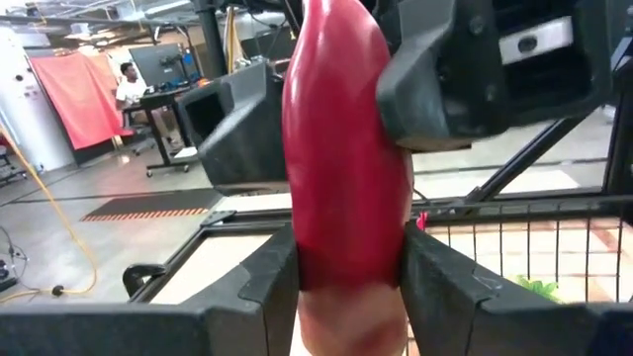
Please tell me the depth of the monitor at <159, 63> as seen from the camera.
[a] 5.31 m
[b] 2.61 m
[c] 3.72 m
Answer: c
I want to know how far the spot at <123, 179> is from the camera.
[a] 2.27 m
[b] 4.26 m
[c] 1.21 m
[d] 8.00 m
Answer: b
Please report the distance between the lens and the spot at <303, 328>.
[a] 0.05 m
[b] 0.22 m
[c] 0.10 m
Answer: c
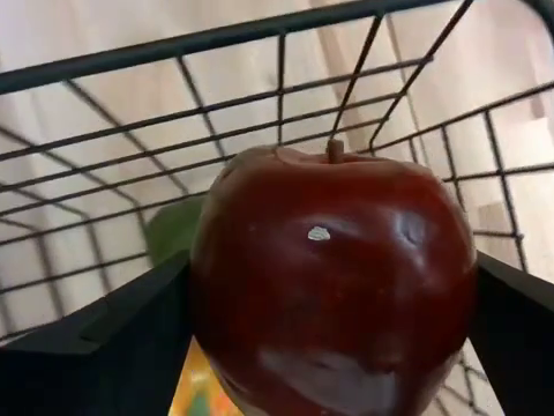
Please tell me the depth of the dark red apple at <330, 272> as seen from the camera.
[a] 0.08 m
[b] 0.13 m
[c] 0.05 m
Answer: a
I want to know how far the spot at <364, 342> is from the camera.
[a] 0.04 m
[b] 0.02 m
[c] 0.08 m
[d] 0.01 m
Answer: c
Please report the distance between the lens and the spot at <133, 216>.
[a] 0.99 m
[b] 0.47 m
[c] 2.11 m
[d] 0.22 m
Answer: d
